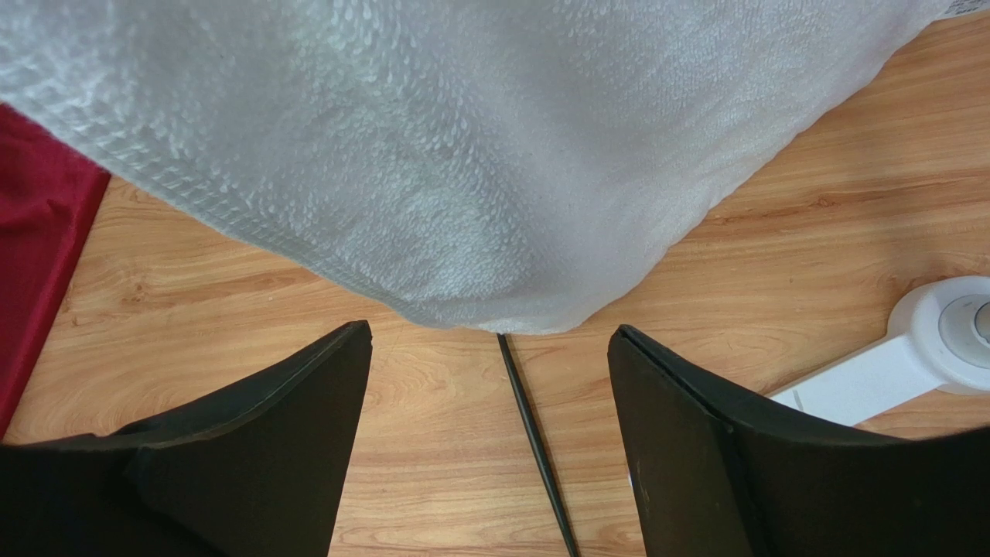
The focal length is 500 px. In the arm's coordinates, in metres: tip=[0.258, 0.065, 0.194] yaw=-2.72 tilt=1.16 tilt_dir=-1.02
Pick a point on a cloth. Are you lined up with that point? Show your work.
Cloth: at (469, 149)
Spot straight below the gripper: (571, 372)
Error right in the image ≈ 0.017 m (measured in the arm's xy plane; from this camera angle, the point appears left of the landing spot)
Error up in the image ≈ 0.023 m
Image right, in the arm's axes = (cos(yaw), sin(yaw)) = (cos(-2.72), sin(-2.72)) = (-0.912, -0.409)
Image up, in the arm's axes = (-sin(yaw), cos(yaw)) = (0.409, -0.912)
Move = error right · image right + error up · image up = 0.017 · (-0.912, -0.409) + 0.023 · (0.409, -0.912) = (-0.006, -0.028) m
Goal = tip + move = (0.258, 0.065) + (-0.006, -0.028) = (0.252, 0.037) m
Distance to move = √((-0.006)² + (-0.028)²) = 0.029 m
Lined up (within 0.02 m)? 0.029 ≥ 0.02, so no
